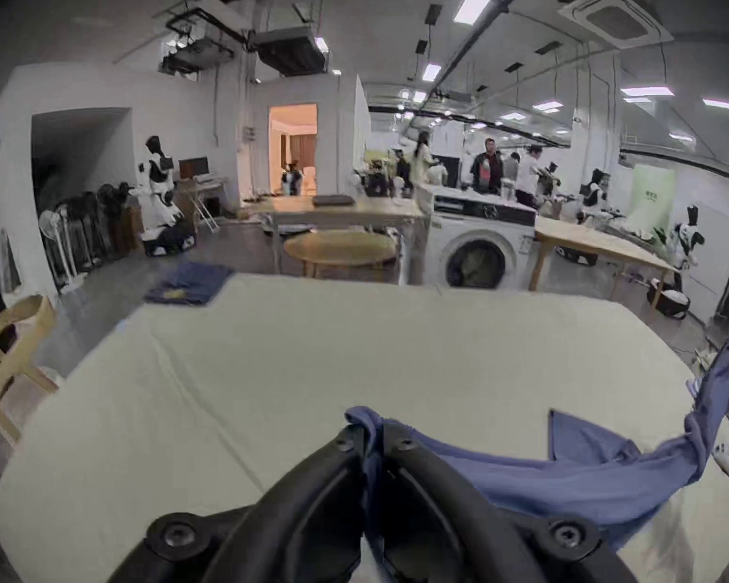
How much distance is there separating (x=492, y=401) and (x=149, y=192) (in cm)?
381.0

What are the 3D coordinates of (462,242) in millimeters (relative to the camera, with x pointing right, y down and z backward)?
(492, -254, -1282)

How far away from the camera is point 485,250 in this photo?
1320mm

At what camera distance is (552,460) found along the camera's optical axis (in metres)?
0.311

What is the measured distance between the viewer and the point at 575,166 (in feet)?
15.012

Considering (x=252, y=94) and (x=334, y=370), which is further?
(x=252, y=94)

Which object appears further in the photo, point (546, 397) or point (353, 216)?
point (353, 216)

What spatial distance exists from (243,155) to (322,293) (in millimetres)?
5686

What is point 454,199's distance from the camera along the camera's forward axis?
1.190 m

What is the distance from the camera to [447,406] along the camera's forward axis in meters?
0.446

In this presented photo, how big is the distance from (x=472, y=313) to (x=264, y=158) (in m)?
6.176

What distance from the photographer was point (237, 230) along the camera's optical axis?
3857mm

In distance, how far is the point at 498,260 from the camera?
1.336 metres

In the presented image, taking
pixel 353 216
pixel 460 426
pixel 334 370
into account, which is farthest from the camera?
pixel 353 216

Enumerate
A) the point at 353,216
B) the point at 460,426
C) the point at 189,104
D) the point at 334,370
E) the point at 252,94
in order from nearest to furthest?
the point at 460,426 → the point at 334,370 → the point at 353,216 → the point at 189,104 → the point at 252,94

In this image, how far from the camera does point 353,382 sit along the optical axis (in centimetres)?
49.5

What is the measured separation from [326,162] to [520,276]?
17.387ft

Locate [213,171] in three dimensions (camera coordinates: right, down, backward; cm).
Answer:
(-320.4, -260.7, -479.4)

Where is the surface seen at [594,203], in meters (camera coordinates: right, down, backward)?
(3.436, -1.400, -2.908)

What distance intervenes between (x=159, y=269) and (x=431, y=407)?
324.1 centimetres

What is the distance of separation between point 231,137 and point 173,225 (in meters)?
2.995

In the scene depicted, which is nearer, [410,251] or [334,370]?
[334,370]

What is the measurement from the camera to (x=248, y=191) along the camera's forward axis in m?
5.437
